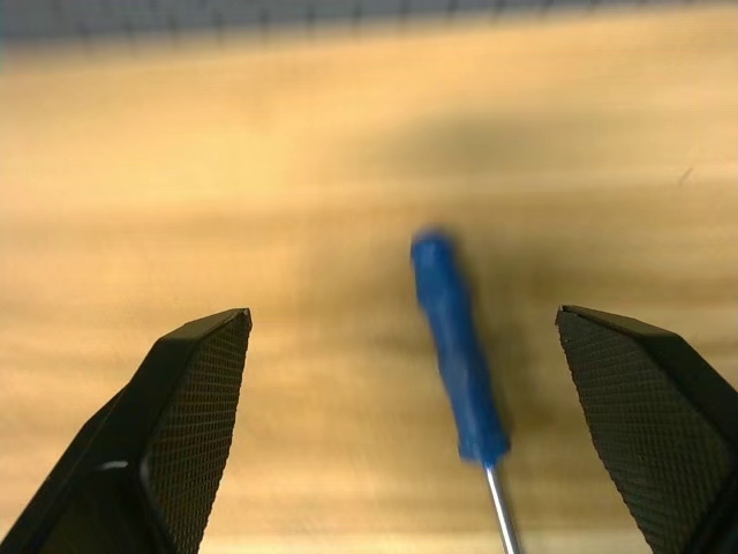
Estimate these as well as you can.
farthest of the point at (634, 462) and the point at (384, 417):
The point at (384, 417)
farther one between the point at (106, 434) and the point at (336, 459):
The point at (336, 459)
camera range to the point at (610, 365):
8.2 cm
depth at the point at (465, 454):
14.2 cm
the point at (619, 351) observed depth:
7.9 cm
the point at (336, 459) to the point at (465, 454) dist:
4.5 cm
